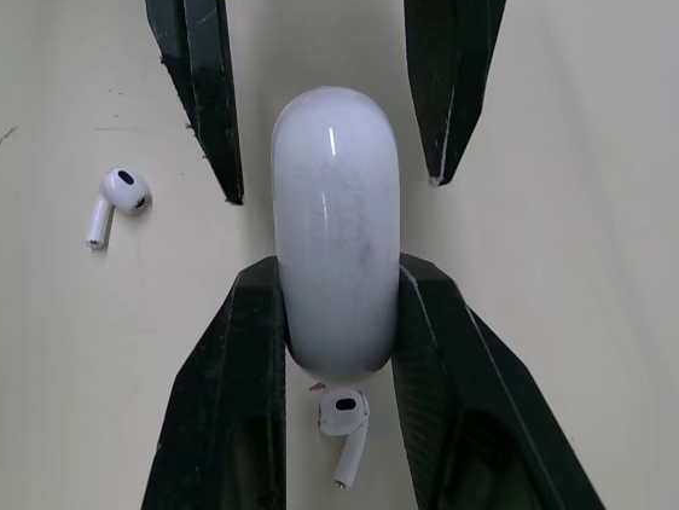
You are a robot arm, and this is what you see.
grip width for the earbud case - 2 centimetres
longest extent of the earbud case - 5 centimetres
the earbud case depth estimate - 8 centimetres
